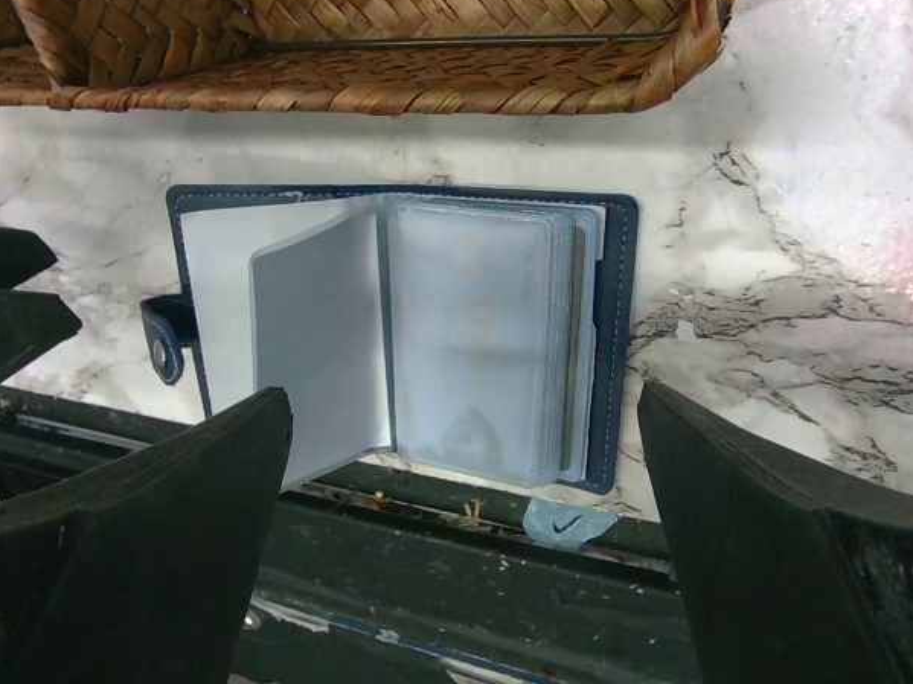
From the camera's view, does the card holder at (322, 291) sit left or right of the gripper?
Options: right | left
left
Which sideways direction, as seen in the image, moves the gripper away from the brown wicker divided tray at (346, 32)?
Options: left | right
right
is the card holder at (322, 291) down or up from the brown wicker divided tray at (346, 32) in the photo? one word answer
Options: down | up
down
